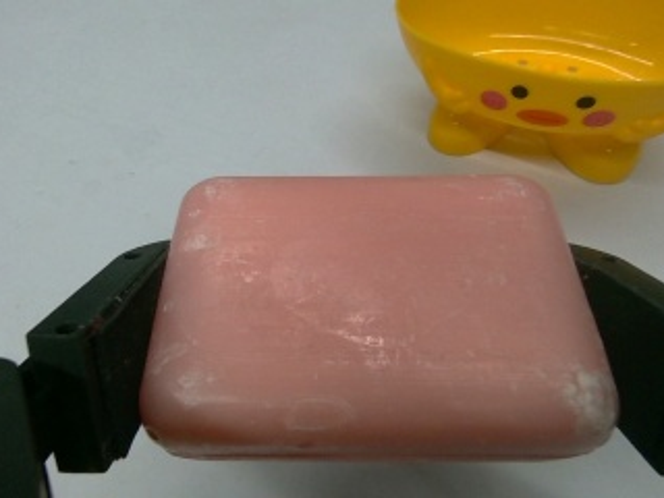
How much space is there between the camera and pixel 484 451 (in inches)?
2.58

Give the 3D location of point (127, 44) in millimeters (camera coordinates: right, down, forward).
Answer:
(-131, -131, 285)

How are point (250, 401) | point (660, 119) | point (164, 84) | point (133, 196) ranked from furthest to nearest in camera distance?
point (164, 84) > point (133, 196) > point (660, 119) > point (250, 401)

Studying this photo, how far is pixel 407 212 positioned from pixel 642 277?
43mm

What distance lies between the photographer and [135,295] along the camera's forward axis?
2.97 inches

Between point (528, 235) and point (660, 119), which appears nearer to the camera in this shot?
point (528, 235)

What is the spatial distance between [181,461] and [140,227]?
0.345 feet

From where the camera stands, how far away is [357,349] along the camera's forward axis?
68 mm

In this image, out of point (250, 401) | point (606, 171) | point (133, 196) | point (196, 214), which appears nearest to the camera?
point (250, 401)

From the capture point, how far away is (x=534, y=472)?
138 millimetres

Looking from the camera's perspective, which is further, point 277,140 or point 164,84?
point 164,84

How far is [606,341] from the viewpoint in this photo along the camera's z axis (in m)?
0.081

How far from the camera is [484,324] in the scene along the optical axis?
70 millimetres

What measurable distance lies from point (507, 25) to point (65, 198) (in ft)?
0.726

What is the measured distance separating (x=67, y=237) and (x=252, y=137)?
3.90 inches

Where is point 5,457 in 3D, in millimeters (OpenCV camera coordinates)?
(-36, 23, 48)

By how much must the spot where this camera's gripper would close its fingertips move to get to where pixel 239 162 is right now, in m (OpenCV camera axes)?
(-0.052, -0.051, 0.107)

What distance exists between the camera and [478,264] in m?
0.077

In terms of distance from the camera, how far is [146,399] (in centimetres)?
6.7

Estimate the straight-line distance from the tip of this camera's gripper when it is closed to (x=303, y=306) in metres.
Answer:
0.041

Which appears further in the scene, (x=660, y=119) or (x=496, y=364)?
(x=660, y=119)

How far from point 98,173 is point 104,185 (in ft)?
0.035

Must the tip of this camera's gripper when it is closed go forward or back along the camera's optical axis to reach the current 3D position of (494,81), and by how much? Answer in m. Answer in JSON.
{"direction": "forward", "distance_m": 0.045}

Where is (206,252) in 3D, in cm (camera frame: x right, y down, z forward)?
(-2.2, 0.1, 7.9)

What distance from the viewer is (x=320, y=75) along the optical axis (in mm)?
249

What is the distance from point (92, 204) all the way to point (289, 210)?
170 mm

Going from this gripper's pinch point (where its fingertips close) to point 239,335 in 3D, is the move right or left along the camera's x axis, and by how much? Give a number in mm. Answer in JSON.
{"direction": "left", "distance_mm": 21}
